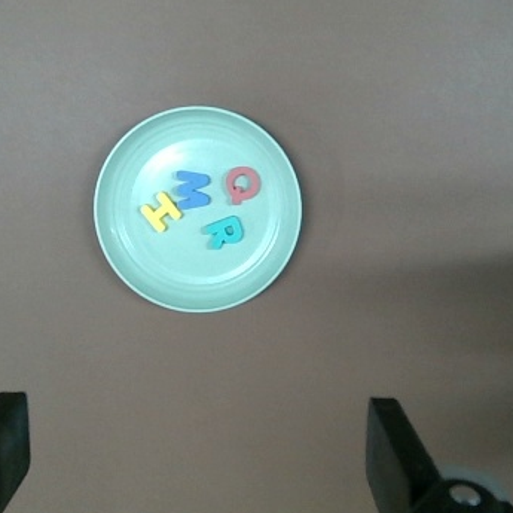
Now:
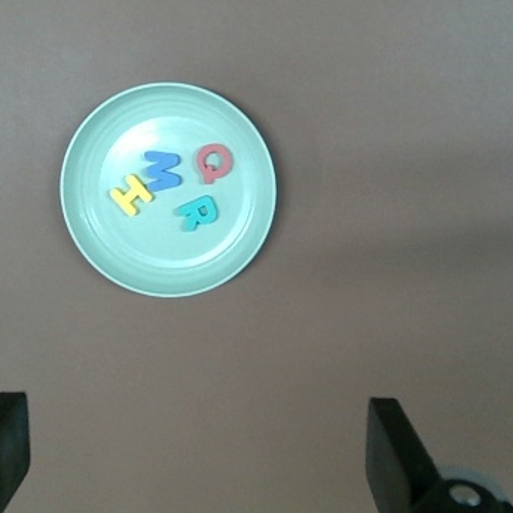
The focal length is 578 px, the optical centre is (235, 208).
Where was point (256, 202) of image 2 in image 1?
[281, 225]
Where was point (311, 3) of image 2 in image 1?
[342, 38]
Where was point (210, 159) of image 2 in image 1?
[239, 181]
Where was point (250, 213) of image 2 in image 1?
[274, 234]
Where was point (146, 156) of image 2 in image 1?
[177, 176]
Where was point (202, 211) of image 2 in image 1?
[229, 231]
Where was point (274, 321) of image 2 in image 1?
[291, 340]
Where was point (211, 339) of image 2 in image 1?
[230, 355]
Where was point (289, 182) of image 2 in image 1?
[312, 206]
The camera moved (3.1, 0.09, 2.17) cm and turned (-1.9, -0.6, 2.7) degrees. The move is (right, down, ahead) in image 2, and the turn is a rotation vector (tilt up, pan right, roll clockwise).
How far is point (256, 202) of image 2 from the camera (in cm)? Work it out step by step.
Match in image 1: (281, 225)
Lens distortion: small
Corrected for the turn = (281, 225) rotated by (1.9, 0.6, -2.7) degrees = (287, 204)
Disparity in x = 287 - 256 = 31 px
Pixels from centre = 287 - 235 = 52 px
Depth = (focal length * move right - pixels from centre * move ahead) / disparity = (578 * 3.1 - 52 * 2.17) / 31 = (1791.8 - 112.84) / 31 = 1678.96 / 31 = 54.2 cm
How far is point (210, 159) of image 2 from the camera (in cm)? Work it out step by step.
Match in image 1: (239, 181)
Lens distortion: small
Corrected for the turn = (239, 181) rotated by (1.9, 0.6, -2.7) degrees = (243, 161)
Disparity in x = 243 - 210 = 33 px
Pixels from centre = 243 - 235 = 8 px
Depth = (focal length * move right - pixels from centre * move ahead) / disparity = (578 * 3.1 - 8 * 2.17) / 33 = (1791.8 - 17.36) / 33 = 1774.44 / 33 = 53.8 cm
